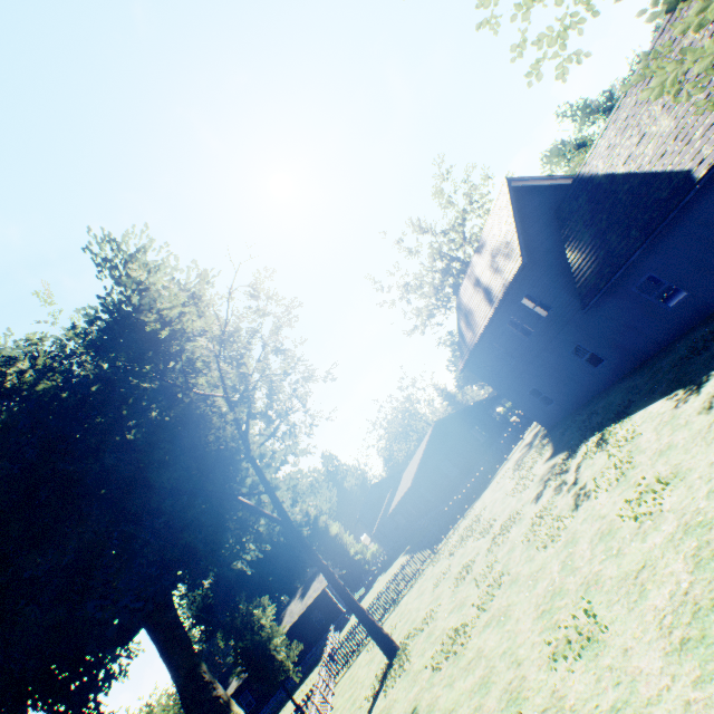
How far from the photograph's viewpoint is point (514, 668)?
747cm

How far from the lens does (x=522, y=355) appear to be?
21.6 m

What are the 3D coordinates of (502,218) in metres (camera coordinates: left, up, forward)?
(-8.44, 8.05, 20.69)

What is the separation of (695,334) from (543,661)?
41.8 feet

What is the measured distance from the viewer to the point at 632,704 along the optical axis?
471cm

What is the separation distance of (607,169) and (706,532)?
15.9 m

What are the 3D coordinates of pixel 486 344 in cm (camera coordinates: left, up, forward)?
(-846, 83, 2323)

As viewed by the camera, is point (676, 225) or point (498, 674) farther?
point (676, 225)

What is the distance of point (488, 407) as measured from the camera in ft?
122

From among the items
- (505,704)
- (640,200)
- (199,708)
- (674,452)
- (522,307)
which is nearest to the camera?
(505,704)

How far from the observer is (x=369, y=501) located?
64188 mm

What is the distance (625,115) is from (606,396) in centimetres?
1230

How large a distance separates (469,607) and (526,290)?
14.5 metres

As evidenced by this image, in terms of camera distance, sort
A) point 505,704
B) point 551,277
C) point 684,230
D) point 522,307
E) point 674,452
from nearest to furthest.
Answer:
point 505,704 → point 674,452 → point 684,230 → point 551,277 → point 522,307

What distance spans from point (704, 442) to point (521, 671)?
20.1ft

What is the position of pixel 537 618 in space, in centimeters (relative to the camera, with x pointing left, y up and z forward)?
(-411, -597, 815)

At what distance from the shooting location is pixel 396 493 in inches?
2009

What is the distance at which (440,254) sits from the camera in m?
37.7

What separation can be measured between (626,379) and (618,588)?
42.4 ft

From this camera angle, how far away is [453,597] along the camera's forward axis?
1455cm

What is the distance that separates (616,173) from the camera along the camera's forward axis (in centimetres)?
1512

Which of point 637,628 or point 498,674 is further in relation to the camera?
point 498,674
